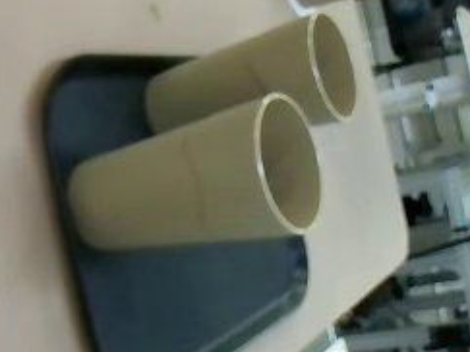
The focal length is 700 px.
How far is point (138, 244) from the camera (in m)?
0.462
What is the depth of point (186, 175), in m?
0.409
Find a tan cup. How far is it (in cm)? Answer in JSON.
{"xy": [233, 175], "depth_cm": 39.2}
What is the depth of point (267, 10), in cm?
82.0
